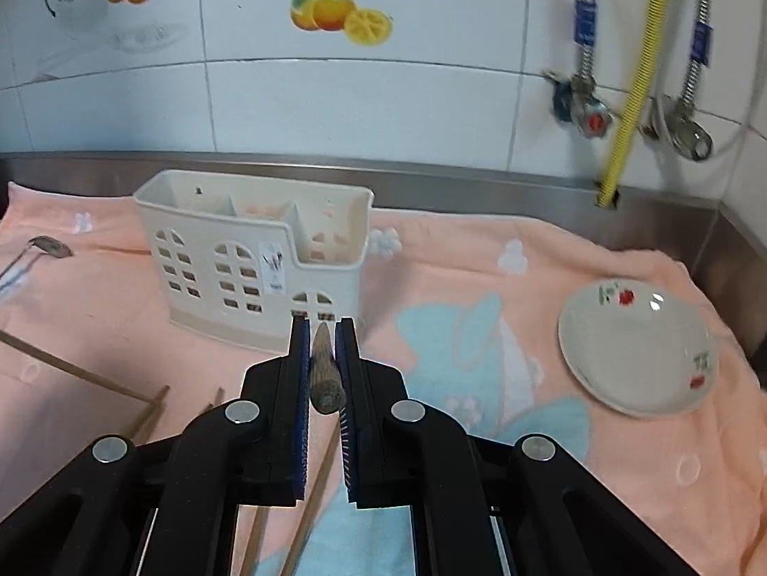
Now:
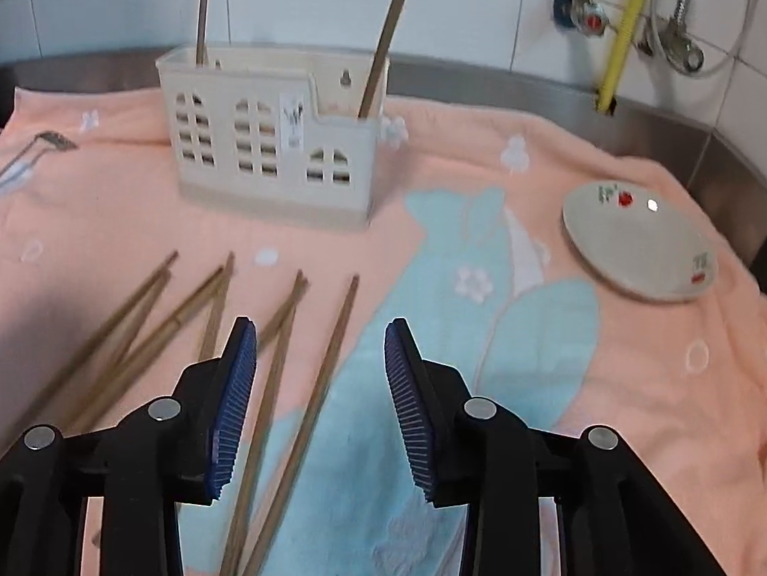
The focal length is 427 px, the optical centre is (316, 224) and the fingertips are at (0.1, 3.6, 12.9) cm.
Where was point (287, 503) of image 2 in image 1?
out of view
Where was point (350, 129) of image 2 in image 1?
[332, 274]
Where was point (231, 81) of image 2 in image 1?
[210, 224]
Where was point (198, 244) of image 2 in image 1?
[189, 375]
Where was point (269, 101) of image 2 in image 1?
[248, 248]
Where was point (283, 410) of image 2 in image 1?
[268, 551]
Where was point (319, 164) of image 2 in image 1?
[303, 305]
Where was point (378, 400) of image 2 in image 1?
[358, 541]
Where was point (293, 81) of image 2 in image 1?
[270, 229]
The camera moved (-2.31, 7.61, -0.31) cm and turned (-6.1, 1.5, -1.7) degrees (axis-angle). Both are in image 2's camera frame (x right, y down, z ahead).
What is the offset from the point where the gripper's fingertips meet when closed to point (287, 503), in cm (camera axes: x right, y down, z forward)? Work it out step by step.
In image 1: out of view, so can't triangulate
Estimated depth ≈ 19.5 cm
Right of the camera ≈ -1.6 cm
Down from the camera ≈ 15.1 cm
From the fingertips = (right, down, depth) - fingertips = (-1.6, 15.1, 19.5) - (0.1, 3.6, 12.9) = (-1.7, 11.5, 6.6) cm
Between the fingers? no
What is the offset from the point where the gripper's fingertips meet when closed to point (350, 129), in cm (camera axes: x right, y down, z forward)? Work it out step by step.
In image 1: (332, 274)
Lens distortion: small
With the camera's turn undone = (332, 274) rotated by (6.1, -1.5, 1.7) degrees = (320, 229)
Disparity in y = 229 - 129 = 100 px
Pixels from centre = 229 - 224 = 5 px
Depth = (focal length × move down - pixels from centre × move ahead) / disparity = (427 × 7.61 - 5 × (-0.31)) / 100 = (3249.47 - (-1.55)) / 100 = 3251.02 / 100 = 32.5 cm
Right of the camera = (x - centre x) × depth / focal length = (350 - 316) × 32.5 / 427 = 2.6 cm
Down from the camera = (y - centre y) × depth / focal length = (129 - 224) × 32.5 / 427 = -7.2 cm
From the fingertips = (right, down, depth) - fingertips = (2.6, -7.2, 32.5) - (0.1, 3.6, 12.9) = (2.5, -10.8, 19.6) cm
Between the fingers? no
